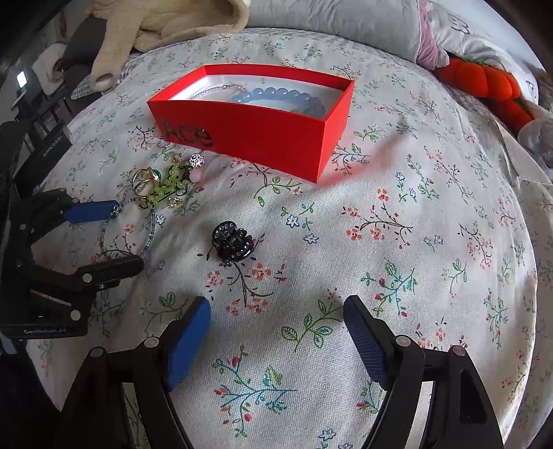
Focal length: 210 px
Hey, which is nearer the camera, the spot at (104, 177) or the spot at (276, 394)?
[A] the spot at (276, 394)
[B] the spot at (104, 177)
[A] the spot at (276, 394)

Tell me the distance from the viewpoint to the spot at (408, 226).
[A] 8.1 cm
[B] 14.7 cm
[B] 14.7 cm

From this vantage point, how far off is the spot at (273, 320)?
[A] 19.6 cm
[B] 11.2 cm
[B] 11.2 cm

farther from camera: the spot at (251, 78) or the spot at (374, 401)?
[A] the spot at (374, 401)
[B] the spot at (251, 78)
[B] the spot at (251, 78)

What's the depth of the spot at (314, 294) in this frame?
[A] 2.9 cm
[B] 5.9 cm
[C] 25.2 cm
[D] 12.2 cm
[D] 12.2 cm

